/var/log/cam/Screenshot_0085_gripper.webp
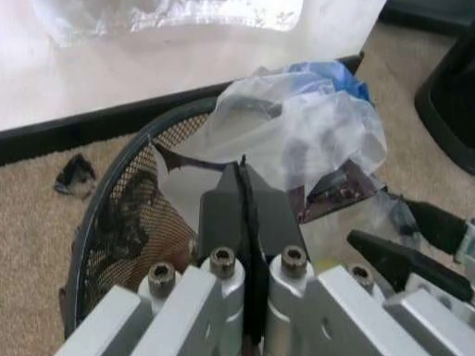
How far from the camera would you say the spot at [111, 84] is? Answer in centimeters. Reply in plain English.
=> Approximately 44.5 centimeters.
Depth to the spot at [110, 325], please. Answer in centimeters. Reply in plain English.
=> It's roughly 6.8 centimeters from the lens.
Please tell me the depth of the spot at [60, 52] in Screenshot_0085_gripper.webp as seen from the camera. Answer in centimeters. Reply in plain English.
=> It's roughly 37.6 centimeters from the lens.
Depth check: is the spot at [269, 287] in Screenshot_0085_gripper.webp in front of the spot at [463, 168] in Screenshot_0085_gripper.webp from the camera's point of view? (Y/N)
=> Y
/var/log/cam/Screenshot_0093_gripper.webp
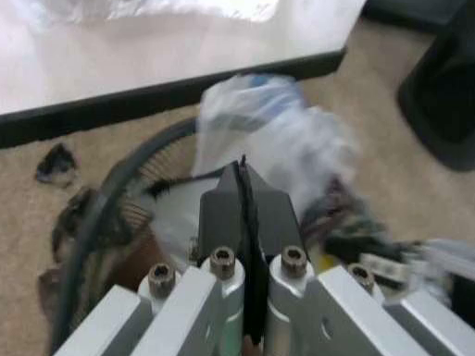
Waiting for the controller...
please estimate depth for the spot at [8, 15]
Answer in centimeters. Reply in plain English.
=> Maybe 33.7 centimeters.
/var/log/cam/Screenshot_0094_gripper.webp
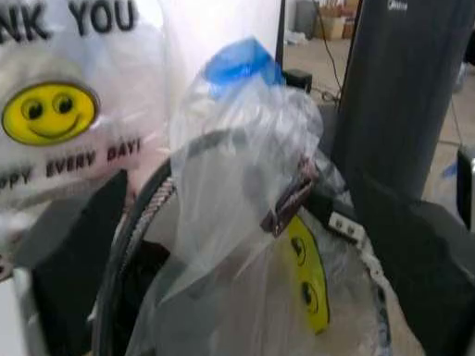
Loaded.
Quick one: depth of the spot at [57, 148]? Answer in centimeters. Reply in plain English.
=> 38.1 centimeters from the camera.
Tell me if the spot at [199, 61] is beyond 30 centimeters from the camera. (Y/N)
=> Y
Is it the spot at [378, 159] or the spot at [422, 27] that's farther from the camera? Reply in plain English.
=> The spot at [378, 159].
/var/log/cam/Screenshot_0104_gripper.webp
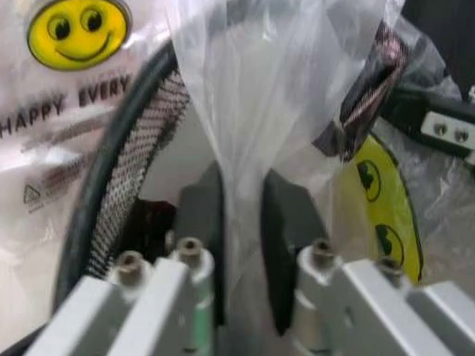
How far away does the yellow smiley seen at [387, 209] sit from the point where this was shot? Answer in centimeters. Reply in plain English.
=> It's 20.1 centimeters away.
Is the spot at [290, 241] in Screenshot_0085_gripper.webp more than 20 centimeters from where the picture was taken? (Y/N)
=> N
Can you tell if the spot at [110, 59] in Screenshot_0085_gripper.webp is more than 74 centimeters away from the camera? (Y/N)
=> N
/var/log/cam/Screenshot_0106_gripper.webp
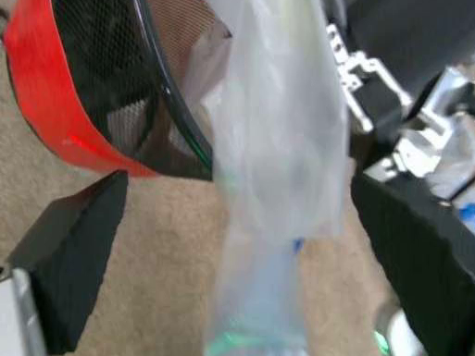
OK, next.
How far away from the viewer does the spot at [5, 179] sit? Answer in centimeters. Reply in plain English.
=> About 34.3 centimeters.
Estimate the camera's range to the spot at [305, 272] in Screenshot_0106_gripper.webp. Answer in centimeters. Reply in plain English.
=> Close to 61.2 centimeters.
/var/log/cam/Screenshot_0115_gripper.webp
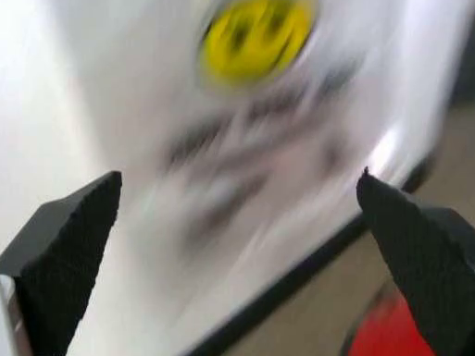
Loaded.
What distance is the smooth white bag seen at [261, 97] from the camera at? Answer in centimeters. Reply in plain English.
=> The smooth white bag seen at [261, 97] sits about 29.2 centimeters away.
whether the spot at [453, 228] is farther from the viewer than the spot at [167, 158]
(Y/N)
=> N
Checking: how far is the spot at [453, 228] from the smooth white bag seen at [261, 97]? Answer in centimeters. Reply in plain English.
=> It's about 21.8 centimeters.
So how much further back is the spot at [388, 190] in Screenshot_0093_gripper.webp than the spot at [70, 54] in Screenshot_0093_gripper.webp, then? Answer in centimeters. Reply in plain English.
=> by 24.1 centimeters
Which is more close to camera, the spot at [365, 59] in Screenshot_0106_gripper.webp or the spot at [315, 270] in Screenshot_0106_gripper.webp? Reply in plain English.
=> The spot at [365, 59] in Screenshot_0106_gripper.webp is closest.
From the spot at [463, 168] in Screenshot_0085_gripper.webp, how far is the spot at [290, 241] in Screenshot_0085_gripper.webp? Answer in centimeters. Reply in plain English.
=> ~78.7 centimeters
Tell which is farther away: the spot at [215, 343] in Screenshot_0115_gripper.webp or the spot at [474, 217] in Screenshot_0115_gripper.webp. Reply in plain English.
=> That would be the spot at [474, 217] in Screenshot_0115_gripper.webp.
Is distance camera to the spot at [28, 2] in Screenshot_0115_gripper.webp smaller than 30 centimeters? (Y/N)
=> Y
